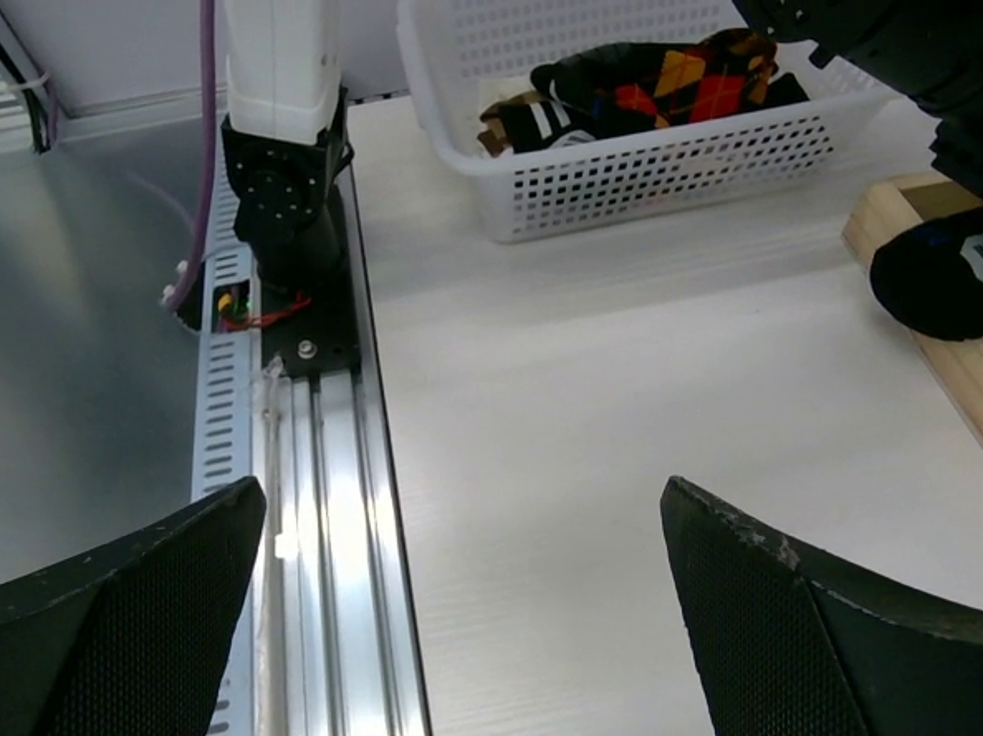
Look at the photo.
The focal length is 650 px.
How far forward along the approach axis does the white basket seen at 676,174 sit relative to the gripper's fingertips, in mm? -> ~346 mm.
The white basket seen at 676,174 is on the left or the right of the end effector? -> Right.
